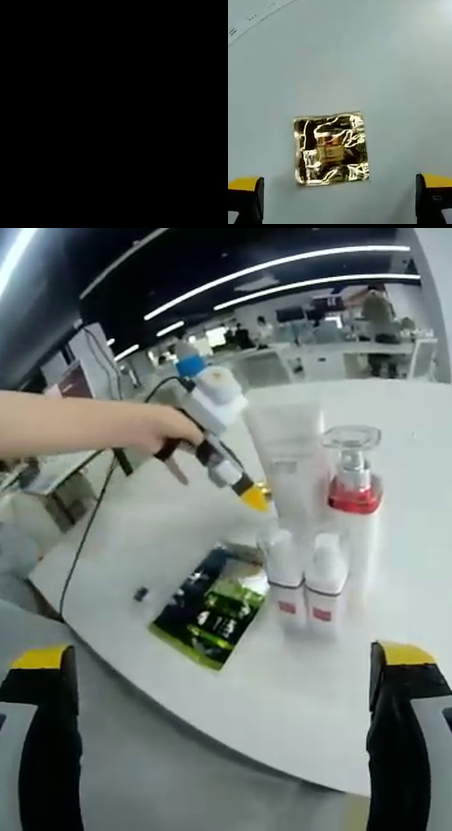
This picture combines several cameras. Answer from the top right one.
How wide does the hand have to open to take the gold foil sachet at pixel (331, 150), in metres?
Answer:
Around 0.063 m, I'd say.
